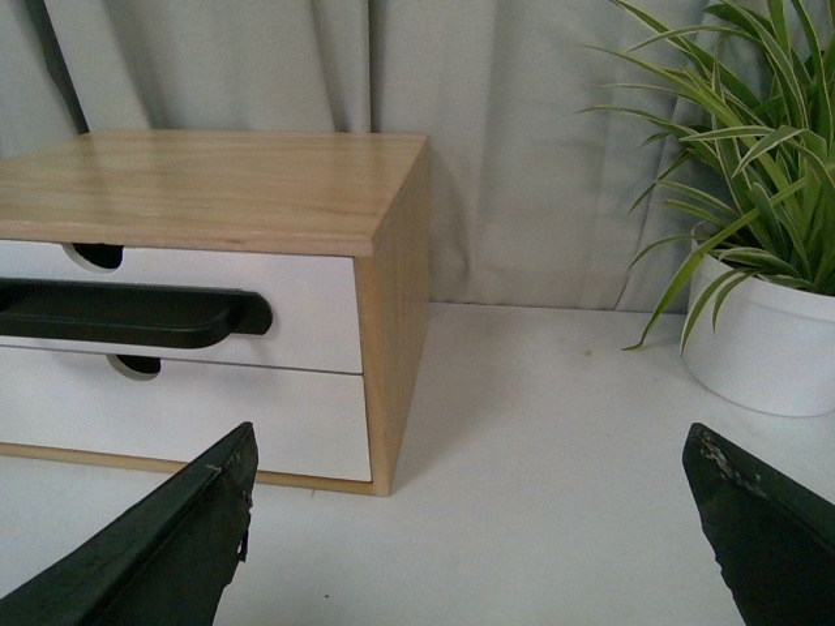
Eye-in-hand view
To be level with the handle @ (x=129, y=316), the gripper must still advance 18 cm.
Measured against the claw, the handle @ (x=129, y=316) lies left.
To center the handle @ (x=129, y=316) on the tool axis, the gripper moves 17 cm to the left and 8 cm down.
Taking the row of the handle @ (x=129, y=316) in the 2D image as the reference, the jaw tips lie below it.
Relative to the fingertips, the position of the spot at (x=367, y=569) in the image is lower.
